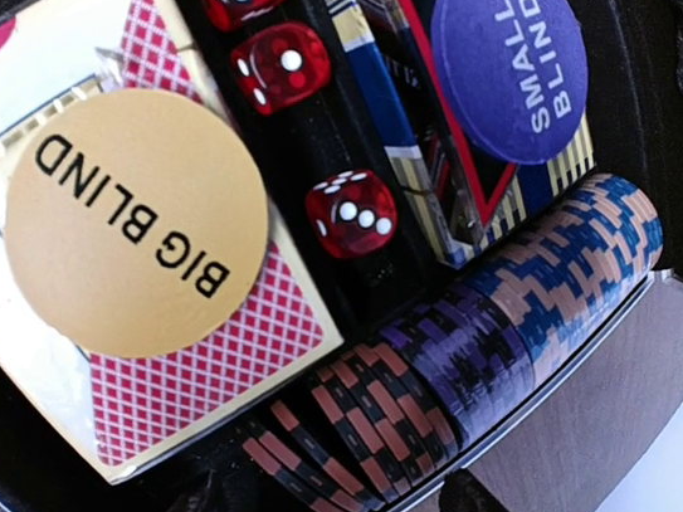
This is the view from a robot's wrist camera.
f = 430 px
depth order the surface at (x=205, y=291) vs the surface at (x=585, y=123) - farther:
the surface at (x=585, y=123)
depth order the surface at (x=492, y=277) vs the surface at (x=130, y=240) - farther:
the surface at (x=492, y=277)
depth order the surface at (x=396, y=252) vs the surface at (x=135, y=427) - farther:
the surface at (x=396, y=252)
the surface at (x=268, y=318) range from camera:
8.3 cm
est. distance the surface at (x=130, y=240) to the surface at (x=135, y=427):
4.1 cm
